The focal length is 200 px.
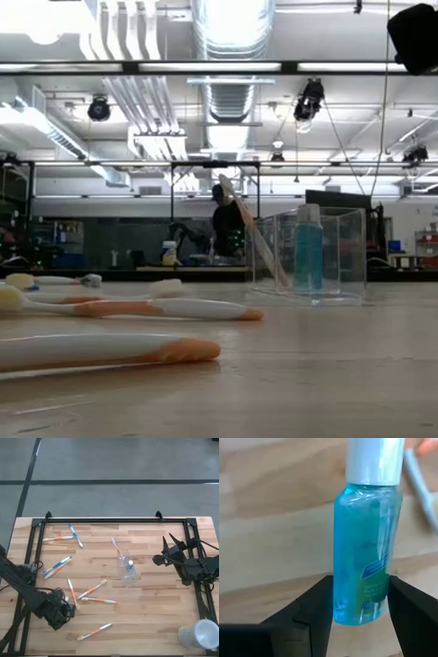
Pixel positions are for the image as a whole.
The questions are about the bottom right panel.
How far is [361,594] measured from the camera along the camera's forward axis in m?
0.093

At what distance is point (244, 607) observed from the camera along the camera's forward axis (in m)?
0.136

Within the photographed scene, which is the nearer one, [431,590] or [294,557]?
[294,557]

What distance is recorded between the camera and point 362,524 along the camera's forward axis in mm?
81

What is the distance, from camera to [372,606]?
97 mm

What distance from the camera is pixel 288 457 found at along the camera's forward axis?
0.112 m

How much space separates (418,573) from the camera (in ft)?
0.483

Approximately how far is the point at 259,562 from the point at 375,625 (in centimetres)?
10.1

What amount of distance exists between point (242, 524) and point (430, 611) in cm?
10.7

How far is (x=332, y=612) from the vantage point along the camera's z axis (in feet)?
0.318

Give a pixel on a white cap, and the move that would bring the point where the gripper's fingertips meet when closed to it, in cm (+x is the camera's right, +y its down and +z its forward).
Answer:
(375, 461), offset (0.0, -5.3, -3.3)

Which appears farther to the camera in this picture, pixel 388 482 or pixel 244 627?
pixel 388 482

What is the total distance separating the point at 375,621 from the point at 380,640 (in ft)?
0.068

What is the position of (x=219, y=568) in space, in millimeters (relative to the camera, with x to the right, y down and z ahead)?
(-67, 13, 126)

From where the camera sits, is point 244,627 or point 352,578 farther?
point 352,578

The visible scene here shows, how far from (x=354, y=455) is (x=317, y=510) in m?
0.050

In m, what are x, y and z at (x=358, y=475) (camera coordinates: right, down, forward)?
(0.012, -0.029, 0.080)

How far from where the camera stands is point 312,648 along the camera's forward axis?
6.4 cm
